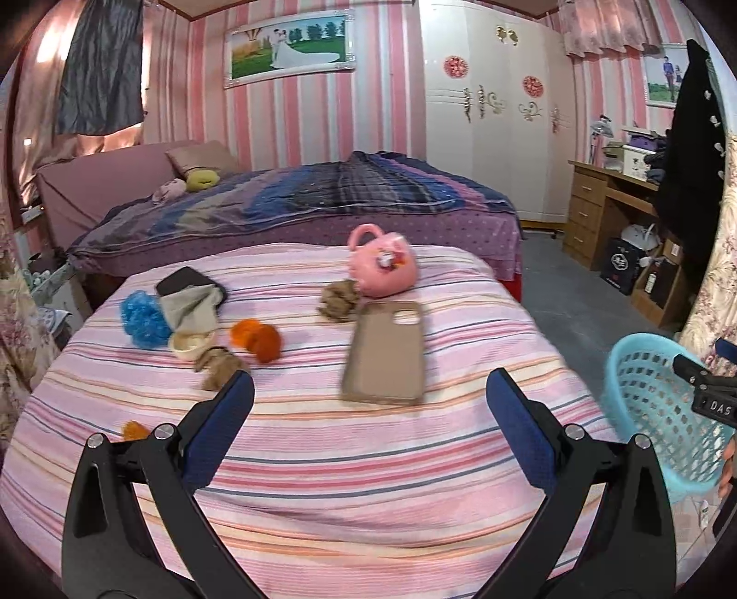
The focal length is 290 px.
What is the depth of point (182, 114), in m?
2.042
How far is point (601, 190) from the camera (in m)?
1.335
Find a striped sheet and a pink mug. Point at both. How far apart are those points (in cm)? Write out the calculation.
Striped sheet: at (372, 500), depth: about 15.3 cm
Pink mug: at (382, 267), depth: about 34.3 cm
Difference in the image plane: about 16.9 cm
Depth difference = 34.3 - 15.3 = 19.0 cm
Straight-line distance = sqrt(difference in the image plane^2 + depth difference^2) = sqrt(16.9^2 + 19.0^2) = 25.4 cm
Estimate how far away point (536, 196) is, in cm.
219.5
